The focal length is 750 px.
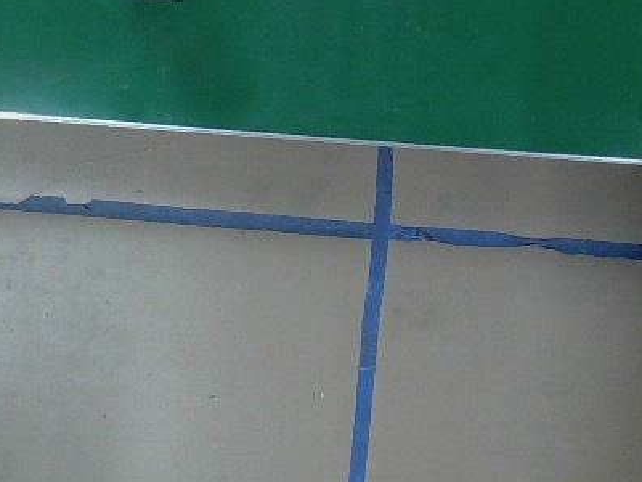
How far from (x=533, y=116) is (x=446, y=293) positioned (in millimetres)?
126

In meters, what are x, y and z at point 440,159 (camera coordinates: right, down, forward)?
(0.071, -0.048, 0.449)

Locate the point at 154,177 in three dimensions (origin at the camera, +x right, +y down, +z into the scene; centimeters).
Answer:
(-9.9, -3.8, 44.5)

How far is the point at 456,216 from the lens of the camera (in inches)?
17.79

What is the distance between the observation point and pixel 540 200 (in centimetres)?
45.3

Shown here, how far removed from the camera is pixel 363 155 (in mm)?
448

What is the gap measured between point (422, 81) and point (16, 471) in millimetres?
336

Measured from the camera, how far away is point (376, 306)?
454mm

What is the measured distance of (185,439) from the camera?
0.46 m

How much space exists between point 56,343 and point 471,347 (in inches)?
9.95

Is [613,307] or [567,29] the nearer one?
[567,29]

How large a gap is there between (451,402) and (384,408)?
4.2 centimetres

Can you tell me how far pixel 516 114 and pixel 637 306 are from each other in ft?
0.54

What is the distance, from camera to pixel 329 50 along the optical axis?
371 millimetres

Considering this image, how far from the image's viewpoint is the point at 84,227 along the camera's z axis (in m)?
0.45

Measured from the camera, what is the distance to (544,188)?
0.45 metres

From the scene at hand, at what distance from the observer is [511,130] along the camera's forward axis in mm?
376

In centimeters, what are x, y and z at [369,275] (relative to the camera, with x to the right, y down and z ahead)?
(3.0, 2.1, 45.3)

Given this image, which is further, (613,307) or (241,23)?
(613,307)

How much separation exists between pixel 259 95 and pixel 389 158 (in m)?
0.11

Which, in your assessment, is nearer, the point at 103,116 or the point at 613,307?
the point at 103,116
